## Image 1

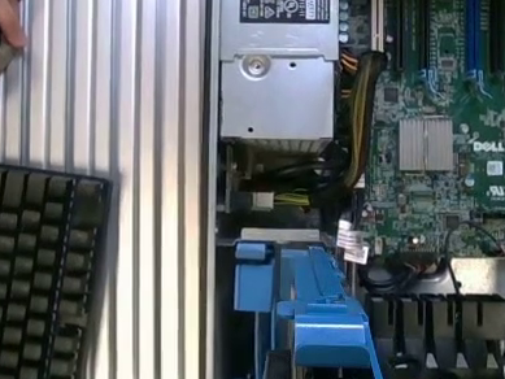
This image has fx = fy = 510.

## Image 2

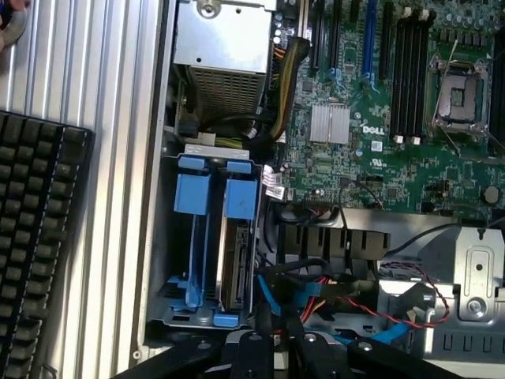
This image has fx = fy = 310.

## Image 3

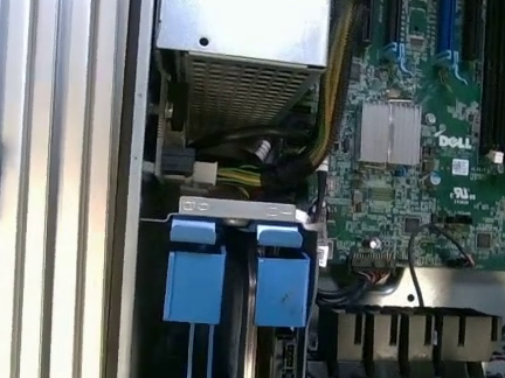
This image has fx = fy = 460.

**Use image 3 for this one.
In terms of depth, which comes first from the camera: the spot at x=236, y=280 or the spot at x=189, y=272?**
The spot at x=189, y=272 is closest.

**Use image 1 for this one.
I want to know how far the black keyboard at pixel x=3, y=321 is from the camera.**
It's 42.7 cm away.

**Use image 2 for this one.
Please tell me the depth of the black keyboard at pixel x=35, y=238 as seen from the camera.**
I'd estimate 32.2 cm.

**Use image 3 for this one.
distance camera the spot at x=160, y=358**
It's 19.4 cm away.

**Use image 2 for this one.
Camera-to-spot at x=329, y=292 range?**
It's 24.2 cm away.

